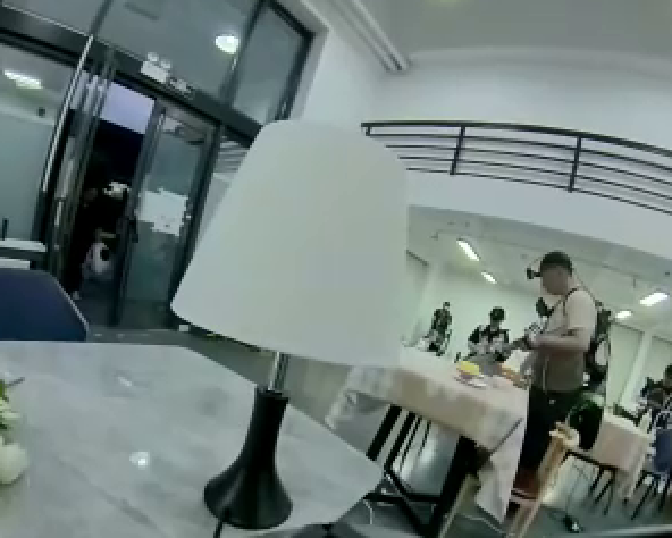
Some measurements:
| farther target (the spot at pixel (480, 514), the spot at pixel (555, 169)) | the spot at pixel (555, 169) |
| Distance (the spot at pixel (462, 507), the spot at pixel (282, 53)) | 542 centimetres |
| larger camera distance the spot at pixel (282, 53) or the spot at pixel (530, 189) | the spot at pixel (282, 53) |
